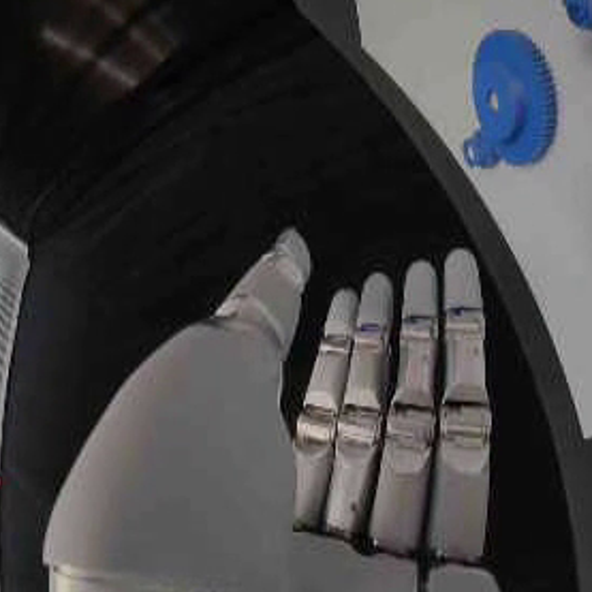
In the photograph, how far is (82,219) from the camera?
4.084 ft

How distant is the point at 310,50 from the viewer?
1.212 m

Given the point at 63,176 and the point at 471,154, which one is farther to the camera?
the point at 63,176

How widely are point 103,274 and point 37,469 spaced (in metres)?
0.777

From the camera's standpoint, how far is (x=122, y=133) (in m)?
1.311

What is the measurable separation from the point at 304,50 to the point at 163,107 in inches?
28.57

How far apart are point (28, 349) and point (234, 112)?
1.364 metres

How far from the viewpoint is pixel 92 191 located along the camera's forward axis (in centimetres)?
129.2

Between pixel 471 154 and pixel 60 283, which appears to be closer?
pixel 471 154

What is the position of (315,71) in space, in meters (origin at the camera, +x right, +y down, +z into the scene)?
(0.097, -0.775, 1.147)

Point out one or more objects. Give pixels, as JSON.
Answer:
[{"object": "gear", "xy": [513, 88]}]

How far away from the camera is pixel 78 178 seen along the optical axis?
4.397 feet

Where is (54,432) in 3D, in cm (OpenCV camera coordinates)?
(-100.9, 42.2, 88.6)

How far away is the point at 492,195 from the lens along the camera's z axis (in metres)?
0.191

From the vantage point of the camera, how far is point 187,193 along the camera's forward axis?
1082 millimetres

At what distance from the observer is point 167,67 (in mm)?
1183

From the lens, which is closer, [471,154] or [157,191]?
[471,154]

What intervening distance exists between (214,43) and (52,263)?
121.3 centimetres
